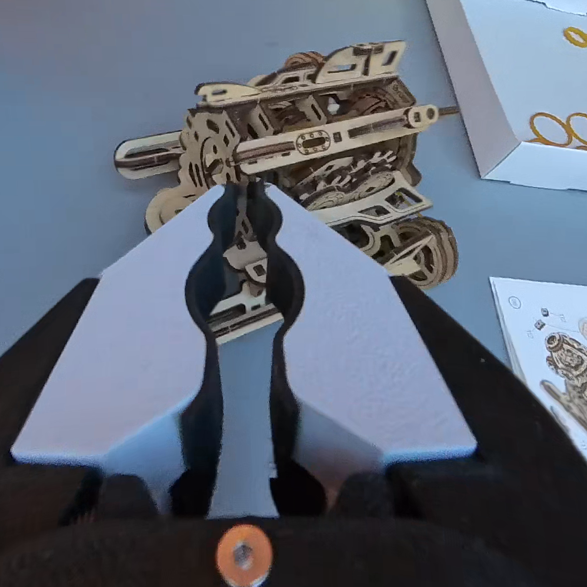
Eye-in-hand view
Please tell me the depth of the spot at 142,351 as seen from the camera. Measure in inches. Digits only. 3.1
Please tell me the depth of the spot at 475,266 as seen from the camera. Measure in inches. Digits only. 9.8
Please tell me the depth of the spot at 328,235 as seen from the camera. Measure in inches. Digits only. 4.3
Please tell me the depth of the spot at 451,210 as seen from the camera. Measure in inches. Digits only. 10.2
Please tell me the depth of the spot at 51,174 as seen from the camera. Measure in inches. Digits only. 7.9
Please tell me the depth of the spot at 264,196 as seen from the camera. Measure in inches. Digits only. 4.7
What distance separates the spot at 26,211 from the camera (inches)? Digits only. 7.5
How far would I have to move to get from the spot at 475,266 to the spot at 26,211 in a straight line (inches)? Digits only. 8.5
